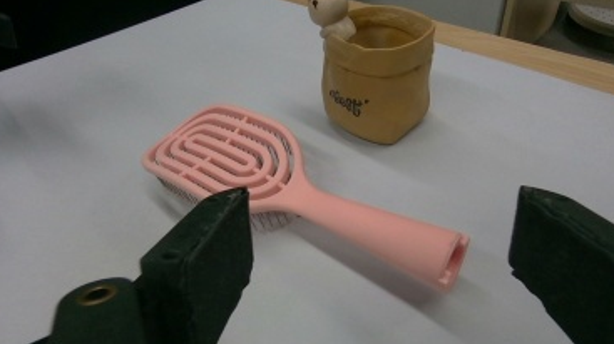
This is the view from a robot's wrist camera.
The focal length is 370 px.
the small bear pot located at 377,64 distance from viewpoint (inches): 9.0
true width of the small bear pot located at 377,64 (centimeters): 7.5
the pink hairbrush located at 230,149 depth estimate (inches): 9.2
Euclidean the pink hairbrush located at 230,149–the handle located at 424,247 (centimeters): 13.8
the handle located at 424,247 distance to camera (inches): 6.7
